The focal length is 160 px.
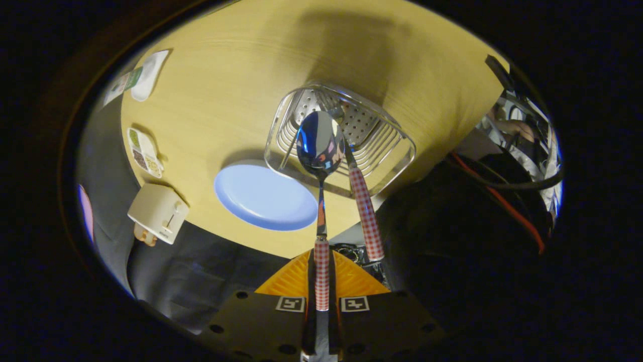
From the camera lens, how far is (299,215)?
0.331 meters

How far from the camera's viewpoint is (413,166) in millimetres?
234

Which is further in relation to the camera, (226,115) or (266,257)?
(266,257)

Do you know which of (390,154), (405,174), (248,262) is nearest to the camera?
(390,154)

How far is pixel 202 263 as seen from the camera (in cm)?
66.3

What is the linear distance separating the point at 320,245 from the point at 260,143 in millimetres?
183

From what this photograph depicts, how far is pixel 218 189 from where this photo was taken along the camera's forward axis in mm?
273

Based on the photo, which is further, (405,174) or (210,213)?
(210,213)

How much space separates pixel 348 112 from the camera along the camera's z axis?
171 mm

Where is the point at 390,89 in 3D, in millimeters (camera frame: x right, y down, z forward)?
(74, -130, 148)

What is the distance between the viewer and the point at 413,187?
26.3 cm

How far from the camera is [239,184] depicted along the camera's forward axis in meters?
0.280

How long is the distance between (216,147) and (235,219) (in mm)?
270

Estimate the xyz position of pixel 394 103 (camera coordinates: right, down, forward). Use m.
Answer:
(0.083, -0.116, 0.162)

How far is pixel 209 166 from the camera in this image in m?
0.255

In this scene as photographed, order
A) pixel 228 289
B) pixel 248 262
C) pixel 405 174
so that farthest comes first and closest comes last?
pixel 248 262, pixel 228 289, pixel 405 174

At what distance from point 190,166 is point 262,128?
208 millimetres

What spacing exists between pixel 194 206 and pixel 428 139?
23.29 inches

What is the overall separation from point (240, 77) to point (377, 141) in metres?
0.205

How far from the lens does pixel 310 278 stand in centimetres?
9.0

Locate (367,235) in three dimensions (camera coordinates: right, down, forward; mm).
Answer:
(30, 39, 111)

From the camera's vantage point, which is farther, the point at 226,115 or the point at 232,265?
the point at 232,265

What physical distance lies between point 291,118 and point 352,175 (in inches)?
4.78
